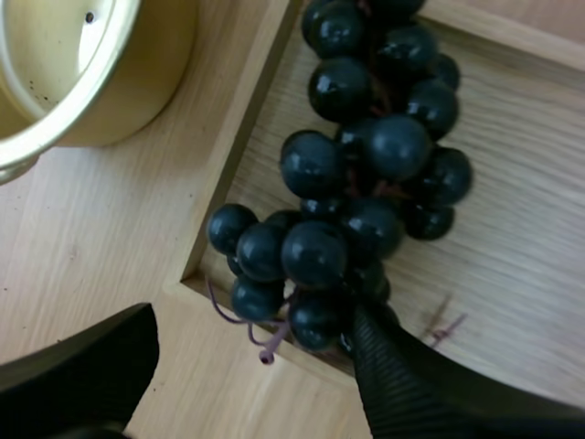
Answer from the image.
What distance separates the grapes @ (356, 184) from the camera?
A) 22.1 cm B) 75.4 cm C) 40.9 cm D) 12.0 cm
D
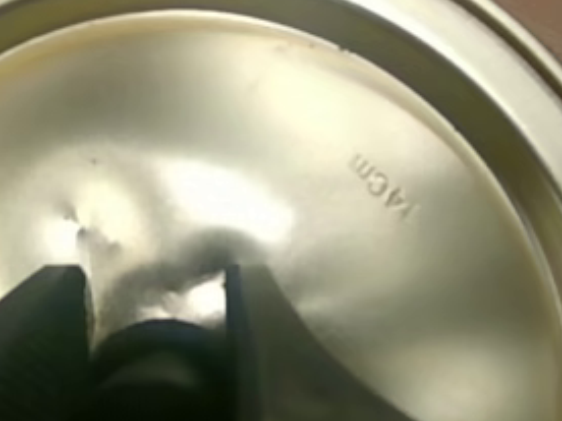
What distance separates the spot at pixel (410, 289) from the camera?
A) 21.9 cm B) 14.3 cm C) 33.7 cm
B
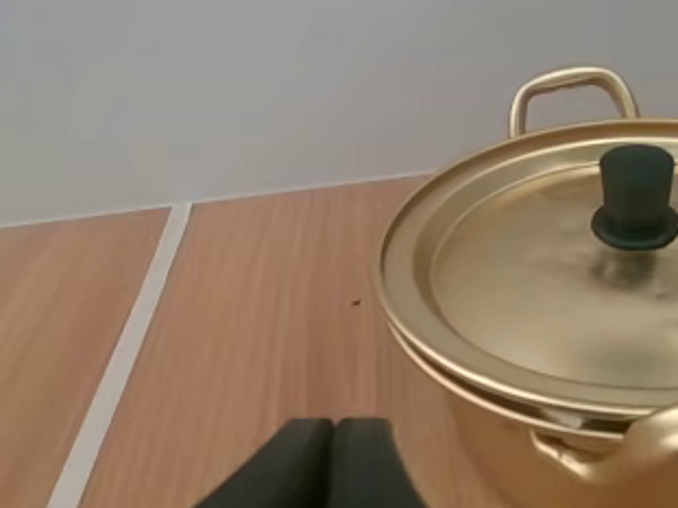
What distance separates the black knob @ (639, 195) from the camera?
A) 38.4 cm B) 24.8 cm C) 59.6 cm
B
